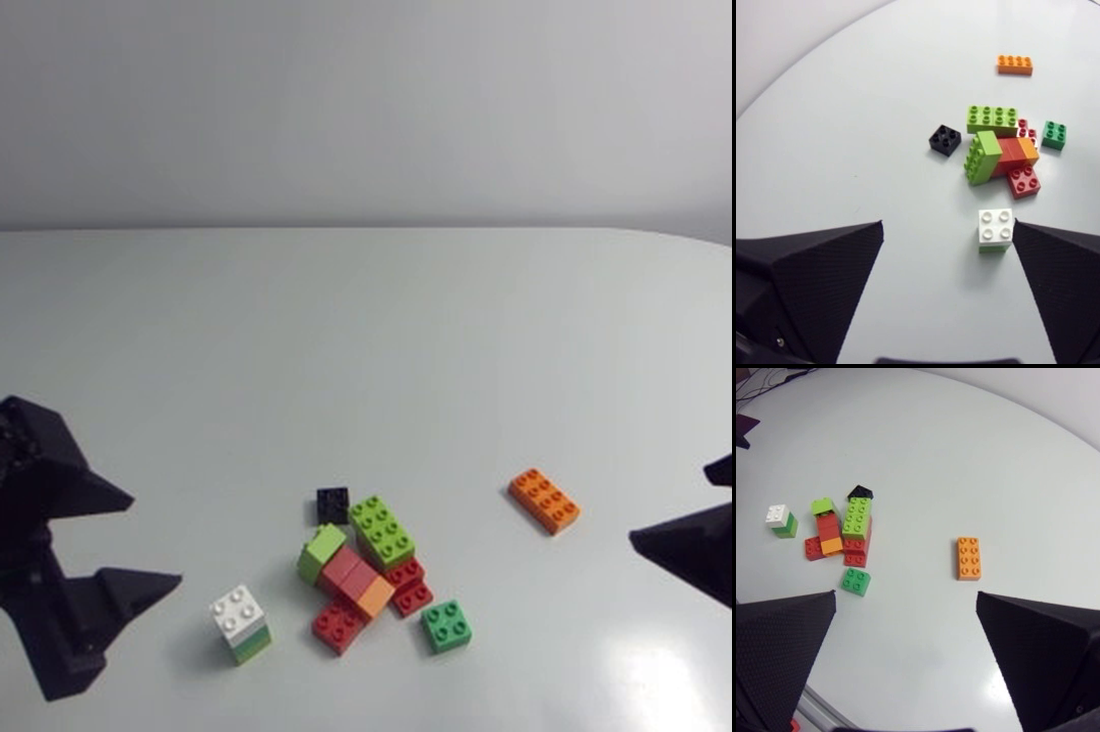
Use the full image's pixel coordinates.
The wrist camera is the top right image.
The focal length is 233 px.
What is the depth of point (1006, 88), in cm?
36.6
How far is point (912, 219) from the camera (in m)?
0.273
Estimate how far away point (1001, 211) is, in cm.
20.6
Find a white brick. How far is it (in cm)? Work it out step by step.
Pixel: (995, 227)
Edge pixels: (996, 209), (996, 247)
Size in pixels = 247 - 209 = 38 px
True size: about 3.5 cm
Depth = focal length * true size / size in pixels = 233 * 3.5 / 38 = 21.5 cm
